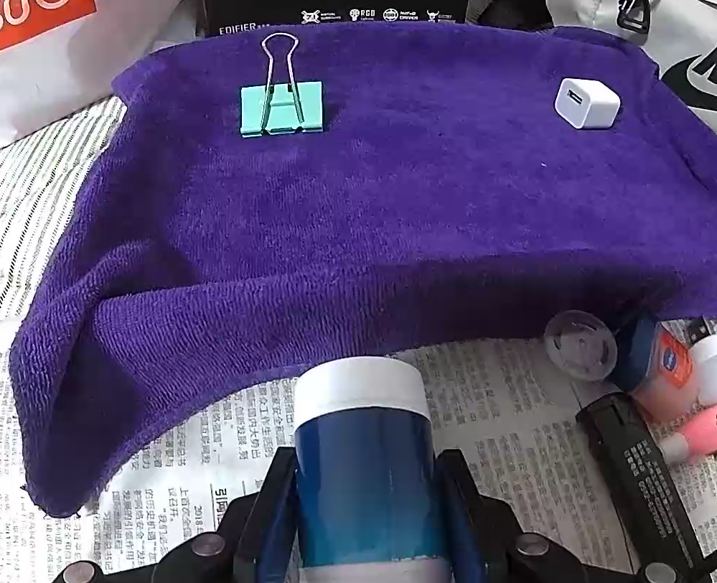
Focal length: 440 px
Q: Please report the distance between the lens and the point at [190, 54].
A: about 22.4 cm
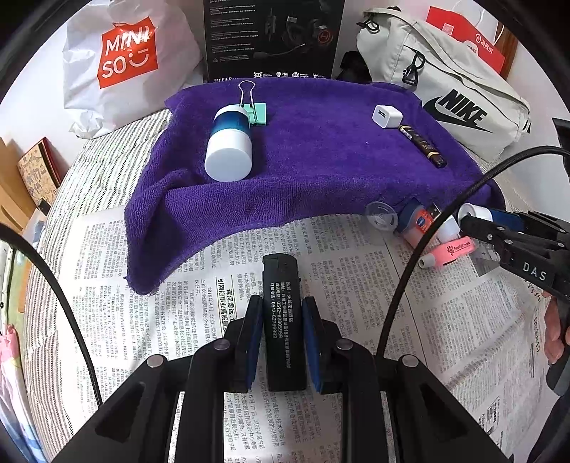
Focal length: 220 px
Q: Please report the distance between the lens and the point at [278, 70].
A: about 27.1 cm
